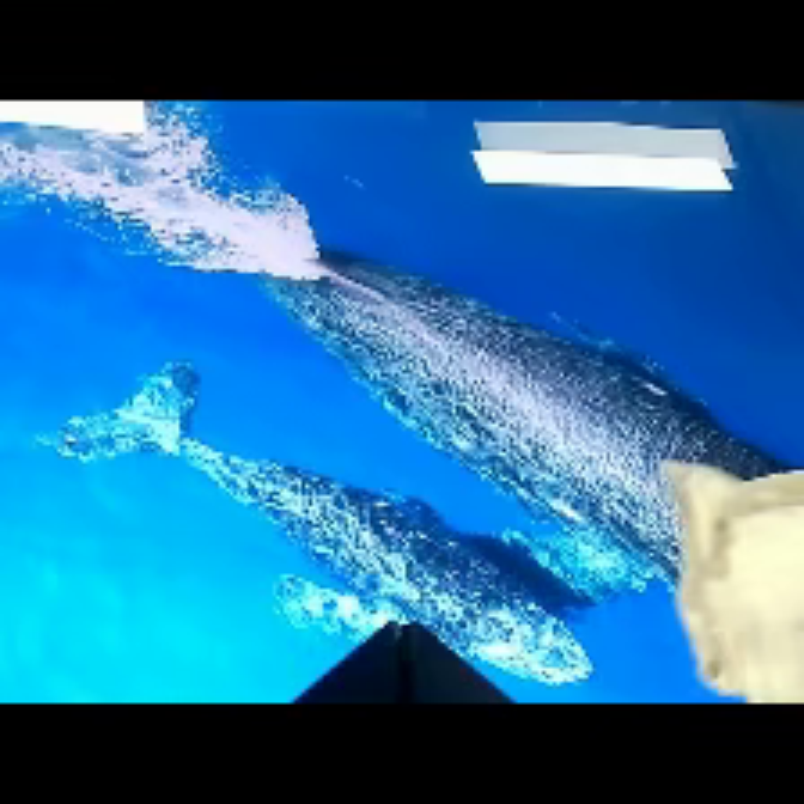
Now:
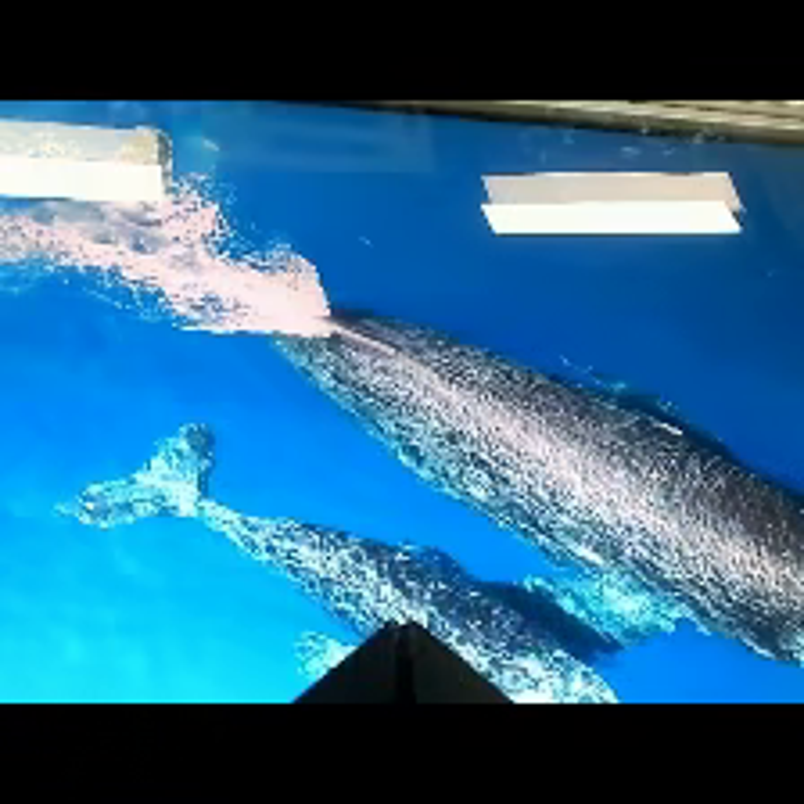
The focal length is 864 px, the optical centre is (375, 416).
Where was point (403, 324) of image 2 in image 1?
[393, 271]
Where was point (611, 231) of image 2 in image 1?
[606, 188]
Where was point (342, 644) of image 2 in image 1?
[320, 587]
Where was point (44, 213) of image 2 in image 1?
[26, 139]
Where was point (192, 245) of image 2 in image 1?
[178, 180]
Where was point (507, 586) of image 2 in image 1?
[486, 538]
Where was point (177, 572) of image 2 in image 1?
[157, 510]
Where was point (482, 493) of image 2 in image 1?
[465, 444]
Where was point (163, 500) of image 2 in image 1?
[144, 436]
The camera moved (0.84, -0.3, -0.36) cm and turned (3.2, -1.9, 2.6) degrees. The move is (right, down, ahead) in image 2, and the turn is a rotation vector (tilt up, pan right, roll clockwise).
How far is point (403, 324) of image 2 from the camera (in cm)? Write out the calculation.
In image 1: (393, 271)
Lens distortion: small
With the camera's turn undone = (393, 271) rotated by (-3.2, 1.9, -2.6) degrees = (416, 319)
Disparity in x = 416 - 403 = 13 px
Pixels from centre = 416 - 375 = 41 px
Depth = (focal length * move right - pixels from centre * move ahead) / disparity = (864 * 0.84 - 41 * (-0.36)) / 13 = (725.76 - (-14.76)) / 13 = 740.52 / 13 = 57.0 cm
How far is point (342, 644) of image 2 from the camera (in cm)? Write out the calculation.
In image 1: (320, 587)
Lens distortion: small
With the camera's turn undone = (320, 587) rotated by (-3.2, 1.9, -2.6) degrees = (357, 639)
Disparity in x = 357 - 342 = 15 px
Pixels from centre = 357 - 375 = -18 px
Depth = (focal length * move right - pixels from centre * move ahead) / disparity = (864 * 0.84 - (-18) * (-0.36)) / 15 = (725.76 - 6.48) / 15 = 719.28 / 15 = 48.0 cm
